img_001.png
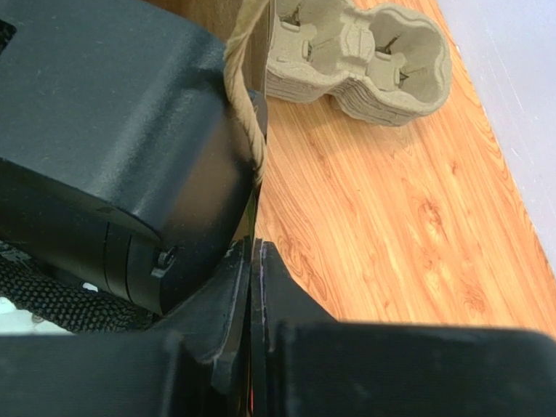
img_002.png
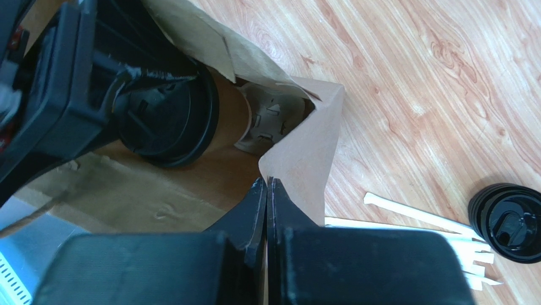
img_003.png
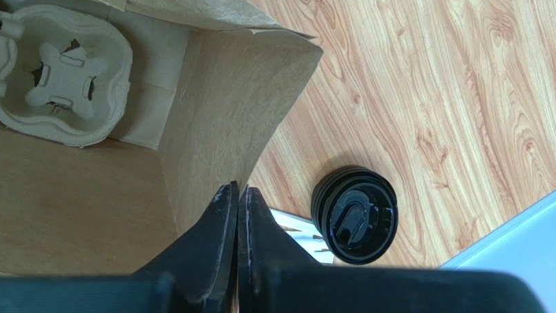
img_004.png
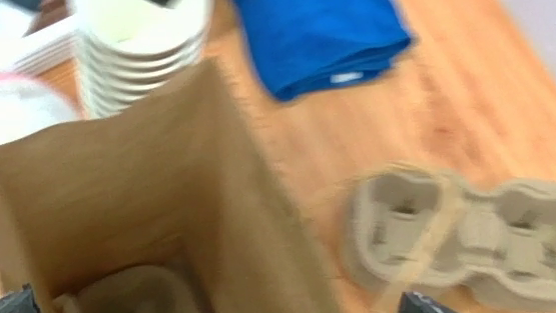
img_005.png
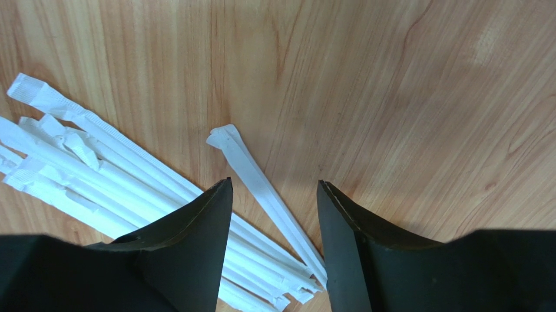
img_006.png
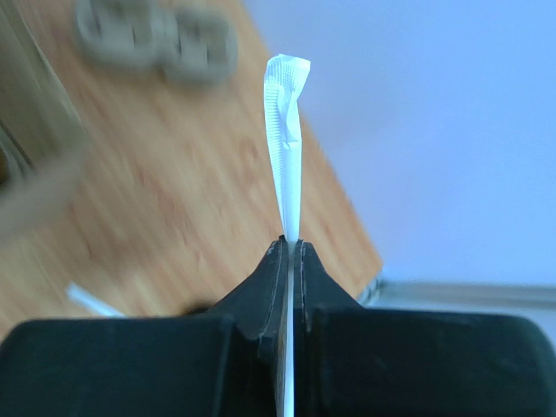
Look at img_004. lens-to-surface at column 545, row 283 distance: 537 millimetres.
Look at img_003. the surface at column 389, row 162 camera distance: 521 millimetres.
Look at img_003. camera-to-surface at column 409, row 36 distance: 482 millimetres.
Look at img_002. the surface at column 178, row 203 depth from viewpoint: 188 millimetres.
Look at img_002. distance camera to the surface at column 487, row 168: 392 millimetres.
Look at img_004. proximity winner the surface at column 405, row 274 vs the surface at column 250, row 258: The surface at column 250, row 258.
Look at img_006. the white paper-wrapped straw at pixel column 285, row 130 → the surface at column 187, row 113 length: 504 millimetres.
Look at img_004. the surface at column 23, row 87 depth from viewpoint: 581 millimetres.
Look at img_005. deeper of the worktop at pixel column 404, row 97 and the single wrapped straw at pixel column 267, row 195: The single wrapped straw.
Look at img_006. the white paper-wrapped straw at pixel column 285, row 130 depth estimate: 141 millimetres.
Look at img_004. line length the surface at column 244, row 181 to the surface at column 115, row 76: 132 millimetres.
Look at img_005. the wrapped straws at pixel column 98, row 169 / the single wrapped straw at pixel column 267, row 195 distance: 101 millimetres.
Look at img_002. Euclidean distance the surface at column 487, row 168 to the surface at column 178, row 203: 433 millimetres.
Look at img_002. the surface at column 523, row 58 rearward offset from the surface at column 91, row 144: 192 millimetres.
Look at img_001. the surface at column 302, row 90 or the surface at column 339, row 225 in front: The surface at column 302, row 90.
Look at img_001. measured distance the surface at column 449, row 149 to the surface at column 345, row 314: 251 millimetres.
